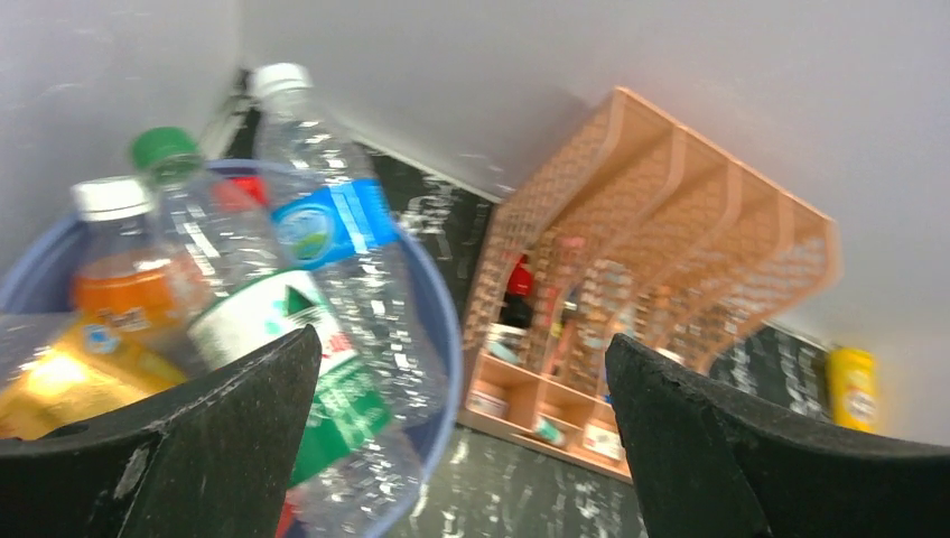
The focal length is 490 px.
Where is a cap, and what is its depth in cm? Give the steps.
Position in the image: (110, 198)
Edges: (108, 177), (115, 219)
Span in the image = √((115 − 108)² + (219 − 177)²) = 43 px
True span ≈ 2.1 cm
Depth = focal length × true span / span in the image = 490 × 2.1 / 43 = 23.9 cm
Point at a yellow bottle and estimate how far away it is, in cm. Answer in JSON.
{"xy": [853, 381], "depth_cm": 87.5}
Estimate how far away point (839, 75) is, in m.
0.481
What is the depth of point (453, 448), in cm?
57.6
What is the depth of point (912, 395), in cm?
81.1
